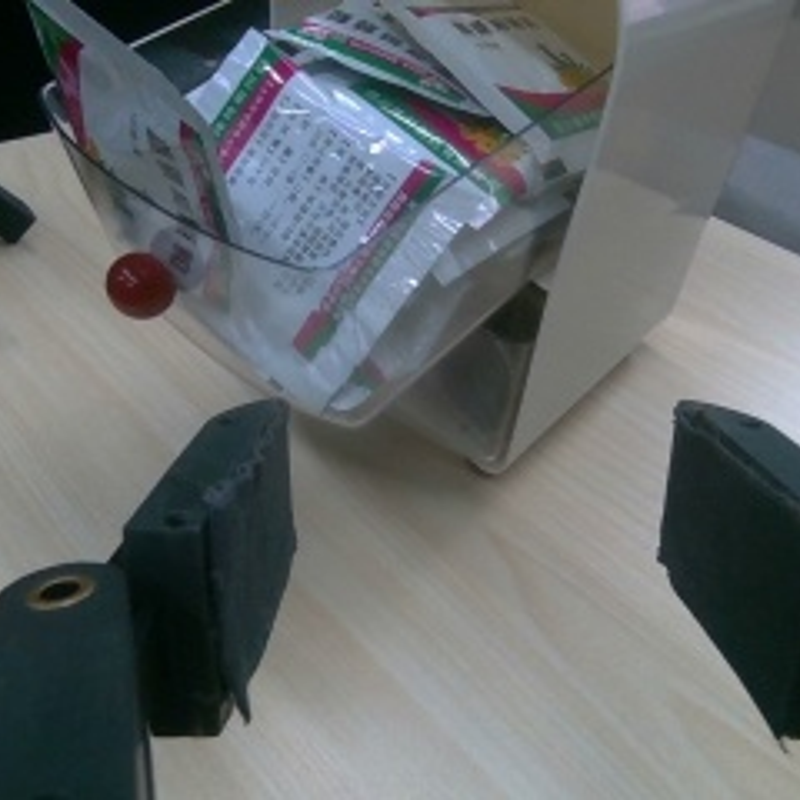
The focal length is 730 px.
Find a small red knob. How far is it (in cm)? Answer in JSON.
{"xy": [141, 285], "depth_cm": 18.3}
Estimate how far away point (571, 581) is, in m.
0.27
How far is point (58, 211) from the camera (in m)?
0.42
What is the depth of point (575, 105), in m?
0.22
